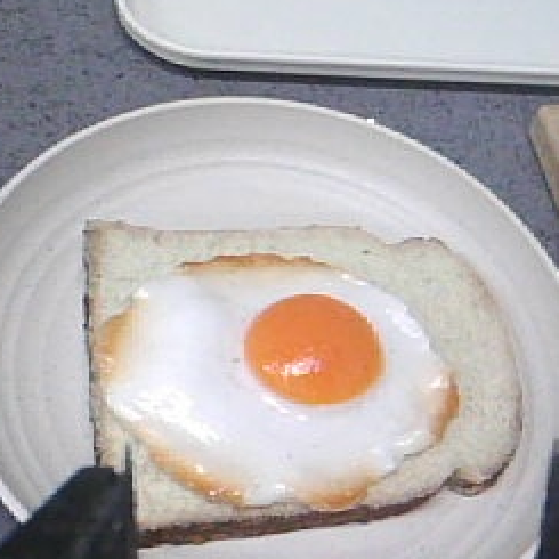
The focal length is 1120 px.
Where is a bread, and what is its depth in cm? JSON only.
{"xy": [126, 254], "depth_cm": 35.1}
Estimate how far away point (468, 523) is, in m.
0.34
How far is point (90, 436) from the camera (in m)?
0.33
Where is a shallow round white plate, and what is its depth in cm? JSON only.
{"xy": [211, 163], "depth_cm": 39.9}
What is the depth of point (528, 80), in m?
0.47
